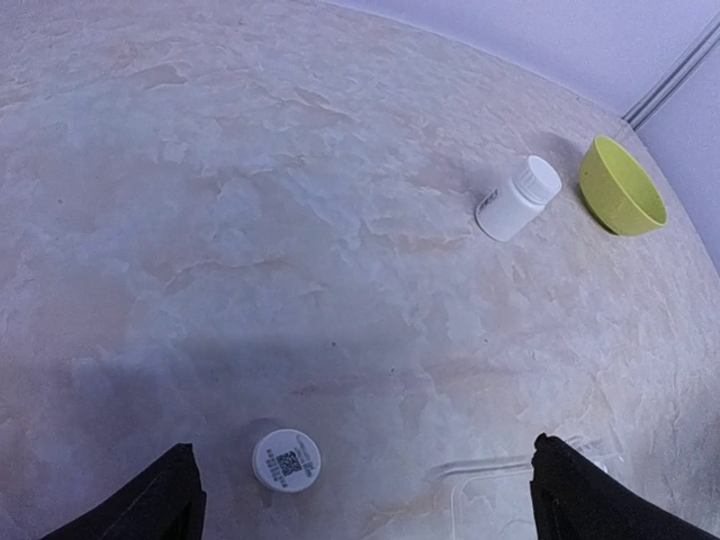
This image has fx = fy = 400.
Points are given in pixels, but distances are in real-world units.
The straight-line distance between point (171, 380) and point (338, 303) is 87 mm.
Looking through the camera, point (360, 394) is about 174 mm away.
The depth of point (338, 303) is 194 mm.
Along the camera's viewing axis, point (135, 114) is 205 mm out.
